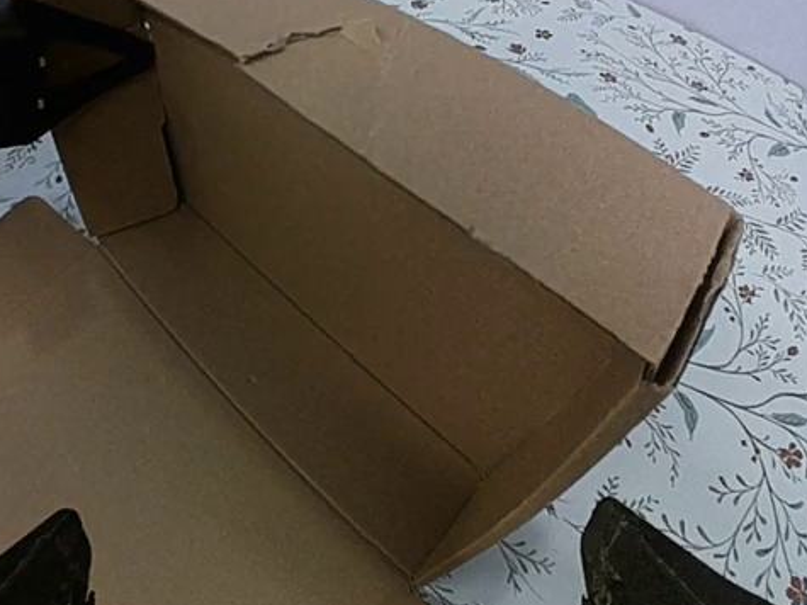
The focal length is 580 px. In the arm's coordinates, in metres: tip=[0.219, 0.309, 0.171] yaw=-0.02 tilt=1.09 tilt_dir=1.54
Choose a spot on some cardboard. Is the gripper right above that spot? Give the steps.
Cardboard: at (381, 291)
Where the gripper would land: (333, 596)
Gap right in the image ~ 0.022 m
Gap up in the image ~ 0.115 m
Image right, in the arm's axes = (cos(yaw), sin(yaw)) = (cos(-0.02), sin(-0.02)) = (1.000, -0.020)
Image up, in the arm's axes = (-sin(yaw), cos(yaw)) = (0.020, 1.000)
Move = gap right * image right + gap up * image up = 0.022 * (1.000, -0.020) + 0.115 * (0.020, 1.000) = (0.024, 0.115) m
Goal = tip + move = (0.219, 0.309) + (0.024, 0.115) = (0.243, 0.424) m
Distance to move = sqrt(0.024**2 + 0.115**2) = 0.117 m
Lined up (within 0.02 m)? 0.117 >= 0.02, so no
